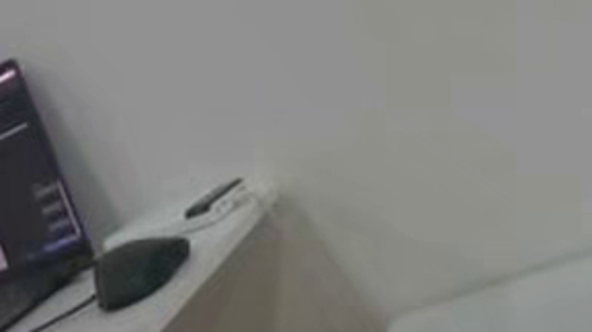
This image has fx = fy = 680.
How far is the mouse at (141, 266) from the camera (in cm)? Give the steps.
Physical span: about 9.0 cm
Edge pixels: (96, 289), (190, 243)
Span in the image = sqrt((190 - 96)^2 + (289 - 243)^2) = 105 px
Distance from the camera = focal length * physical span / span in the image = 680 * 9.0 / 105 = 58.3 cm
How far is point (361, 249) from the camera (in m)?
0.799
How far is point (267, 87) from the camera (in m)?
0.748
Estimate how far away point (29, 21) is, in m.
0.767
